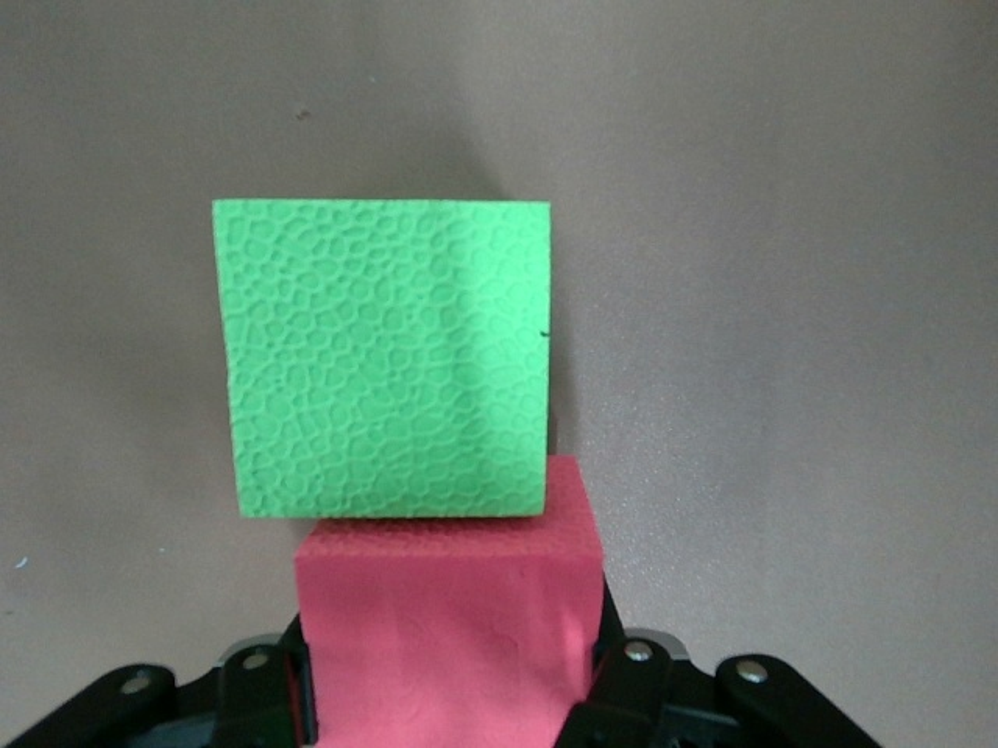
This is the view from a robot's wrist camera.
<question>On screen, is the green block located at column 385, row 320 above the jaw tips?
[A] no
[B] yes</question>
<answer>[B] yes</answer>
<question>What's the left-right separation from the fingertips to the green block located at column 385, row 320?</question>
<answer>1.1cm to the left</answer>
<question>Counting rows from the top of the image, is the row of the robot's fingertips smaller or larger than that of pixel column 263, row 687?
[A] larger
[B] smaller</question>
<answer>[B] smaller</answer>
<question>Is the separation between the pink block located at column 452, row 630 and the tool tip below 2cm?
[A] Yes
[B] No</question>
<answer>[B] No</answer>
